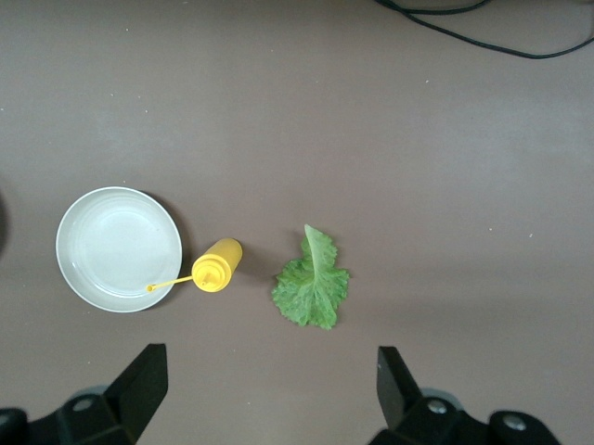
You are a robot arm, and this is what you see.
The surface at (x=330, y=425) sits 60.5 cm from the camera.
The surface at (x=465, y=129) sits 54.5 cm from the camera.
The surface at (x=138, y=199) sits 55.5 cm from the camera.
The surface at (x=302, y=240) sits 57.0 cm from the camera.
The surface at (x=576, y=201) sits 55.3 cm from the camera.
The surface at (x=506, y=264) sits 56.7 cm from the camera.
